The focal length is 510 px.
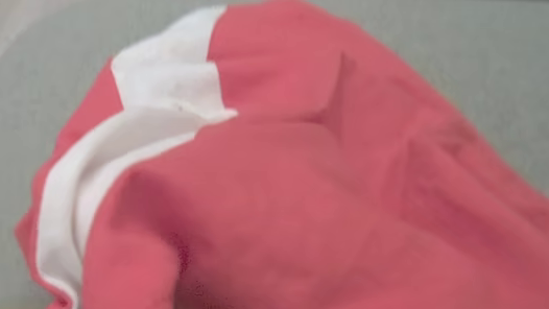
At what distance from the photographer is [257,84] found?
0.599ft

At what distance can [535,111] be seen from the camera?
10.11 inches

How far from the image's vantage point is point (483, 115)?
0.826ft

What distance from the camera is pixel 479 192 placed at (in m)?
0.16

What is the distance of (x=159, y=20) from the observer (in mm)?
298

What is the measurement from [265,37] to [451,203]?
0.09 meters

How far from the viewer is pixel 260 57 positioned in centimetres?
19.3

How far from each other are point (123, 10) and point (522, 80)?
206 millimetres

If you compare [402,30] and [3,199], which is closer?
[3,199]

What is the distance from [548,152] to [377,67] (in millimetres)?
82

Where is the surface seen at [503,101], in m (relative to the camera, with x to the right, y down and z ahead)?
(0.095, -0.020, 0.260)

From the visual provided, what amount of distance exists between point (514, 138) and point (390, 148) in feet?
0.28

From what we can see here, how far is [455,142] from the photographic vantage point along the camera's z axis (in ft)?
0.62

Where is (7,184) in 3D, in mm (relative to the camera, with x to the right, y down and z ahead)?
(-112, 10, 203)

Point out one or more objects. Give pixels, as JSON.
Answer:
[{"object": "garment", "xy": [348, 281]}]

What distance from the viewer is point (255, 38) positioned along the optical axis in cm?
21.0
